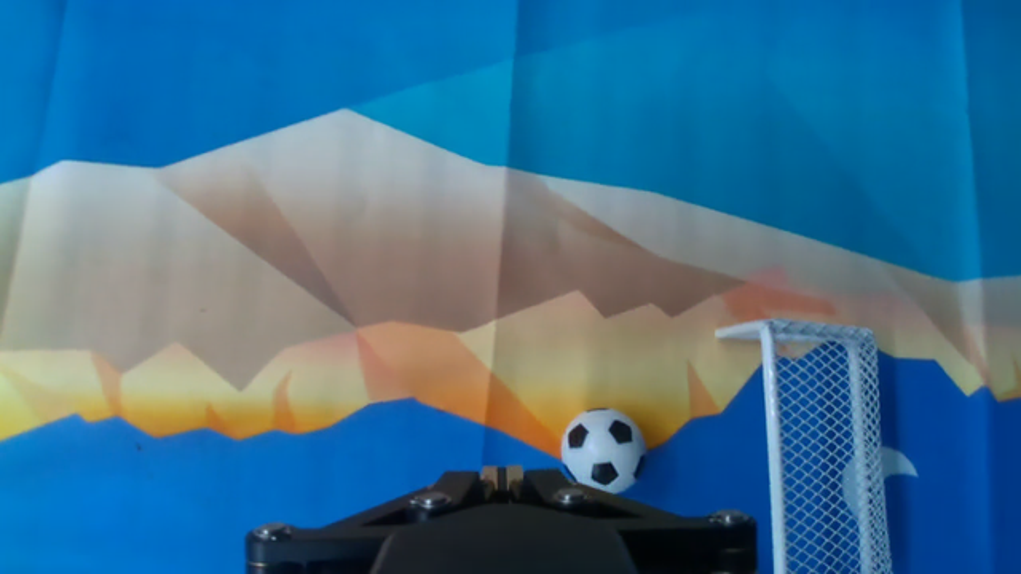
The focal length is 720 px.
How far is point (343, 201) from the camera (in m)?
0.32
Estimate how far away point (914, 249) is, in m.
0.33
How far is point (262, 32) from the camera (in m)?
0.33
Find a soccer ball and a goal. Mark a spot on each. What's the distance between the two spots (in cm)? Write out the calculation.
Soccer ball: at (603, 448), depth ≈ 27.6 cm
Goal: at (822, 431), depth ≈ 31.1 cm
Gap in the image plane ≈ 9.8 cm
Depth gap = 31.1 − 27.6 = 3.5 cm
Straight-line distance = √(gap in the image plane² + depth gap²) = √(9.8² + 3.5²) = 10.4 cm
